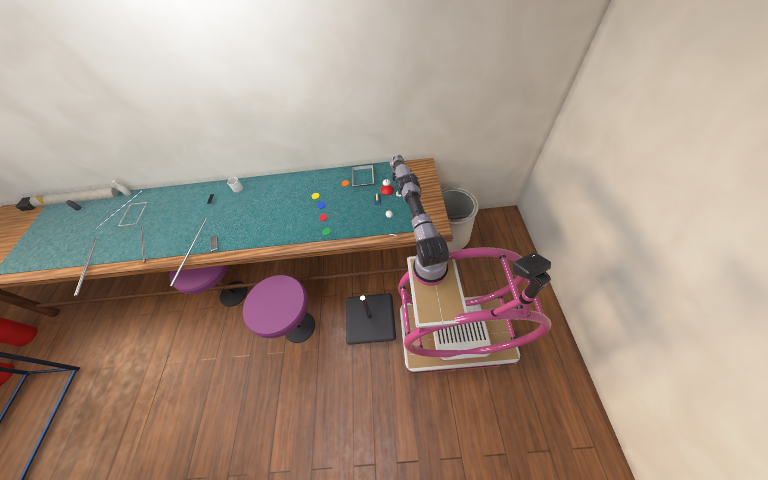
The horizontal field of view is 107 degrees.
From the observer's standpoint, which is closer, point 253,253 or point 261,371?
point 253,253

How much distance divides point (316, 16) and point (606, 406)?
9.690 ft

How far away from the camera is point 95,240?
212.4 cm

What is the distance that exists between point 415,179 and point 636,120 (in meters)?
1.159

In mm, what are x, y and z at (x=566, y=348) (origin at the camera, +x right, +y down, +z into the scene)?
(1368, 813, 2149)

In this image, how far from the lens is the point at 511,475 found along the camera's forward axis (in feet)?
5.827

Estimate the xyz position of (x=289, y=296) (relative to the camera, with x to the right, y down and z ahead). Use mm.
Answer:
(-649, 388, 1970)

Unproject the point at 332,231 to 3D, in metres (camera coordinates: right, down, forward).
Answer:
(-0.359, -0.059, 1.997)

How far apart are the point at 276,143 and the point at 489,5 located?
1.581m

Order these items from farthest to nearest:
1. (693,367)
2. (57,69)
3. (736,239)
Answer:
(57,69)
(693,367)
(736,239)

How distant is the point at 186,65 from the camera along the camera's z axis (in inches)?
65.30

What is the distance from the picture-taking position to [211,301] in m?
2.610

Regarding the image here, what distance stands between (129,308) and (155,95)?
77.95 inches

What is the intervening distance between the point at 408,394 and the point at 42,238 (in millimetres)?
3005

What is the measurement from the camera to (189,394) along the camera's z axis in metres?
2.189

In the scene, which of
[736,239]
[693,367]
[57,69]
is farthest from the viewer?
[57,69]

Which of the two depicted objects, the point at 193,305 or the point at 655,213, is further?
the point at 193,305

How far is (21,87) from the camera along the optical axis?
169.5cm

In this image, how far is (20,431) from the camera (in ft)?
7.030

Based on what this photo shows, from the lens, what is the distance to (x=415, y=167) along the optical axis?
7.539ft

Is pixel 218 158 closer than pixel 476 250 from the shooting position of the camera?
No

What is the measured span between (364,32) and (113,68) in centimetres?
145.5

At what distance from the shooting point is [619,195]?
1.618m
